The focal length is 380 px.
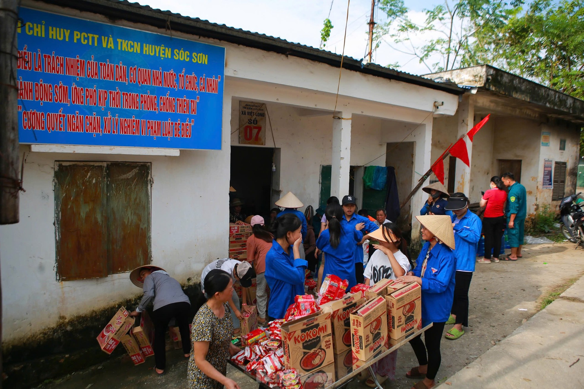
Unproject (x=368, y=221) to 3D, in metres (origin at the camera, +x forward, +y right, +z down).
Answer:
(5.20, 1.04, 0.37)

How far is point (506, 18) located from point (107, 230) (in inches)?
795

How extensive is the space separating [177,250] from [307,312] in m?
2.75

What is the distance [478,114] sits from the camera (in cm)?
1115

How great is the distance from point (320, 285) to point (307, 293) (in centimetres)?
112

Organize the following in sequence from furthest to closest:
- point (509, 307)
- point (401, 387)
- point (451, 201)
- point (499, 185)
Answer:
point (499, 185)
point (509, 307)
point (451, 201)
point (401, 387)

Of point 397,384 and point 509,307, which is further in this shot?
point 509,307

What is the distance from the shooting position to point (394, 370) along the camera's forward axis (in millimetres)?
3963

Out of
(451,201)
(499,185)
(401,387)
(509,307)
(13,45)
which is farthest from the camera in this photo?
(499,185)

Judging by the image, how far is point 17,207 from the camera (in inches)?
112

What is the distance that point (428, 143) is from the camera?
27.9ft

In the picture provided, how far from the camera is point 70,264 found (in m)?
4.38

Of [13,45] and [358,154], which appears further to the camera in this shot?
[358,154]

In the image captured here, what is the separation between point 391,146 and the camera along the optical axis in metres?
9.65

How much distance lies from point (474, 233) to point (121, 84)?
4.47 meters

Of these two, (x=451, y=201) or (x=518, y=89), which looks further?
(x=518, y=89)

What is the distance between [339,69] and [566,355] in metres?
4.92

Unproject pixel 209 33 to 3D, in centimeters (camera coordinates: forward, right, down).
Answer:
(483, -104, -204)

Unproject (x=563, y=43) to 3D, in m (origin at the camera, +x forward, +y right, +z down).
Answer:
(14.76, 10.50, -5.85)

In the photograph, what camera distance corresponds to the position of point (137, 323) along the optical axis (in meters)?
4.86

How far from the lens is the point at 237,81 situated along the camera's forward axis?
18.0ft

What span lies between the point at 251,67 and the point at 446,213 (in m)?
3.59

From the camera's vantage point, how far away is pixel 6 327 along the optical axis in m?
4.04
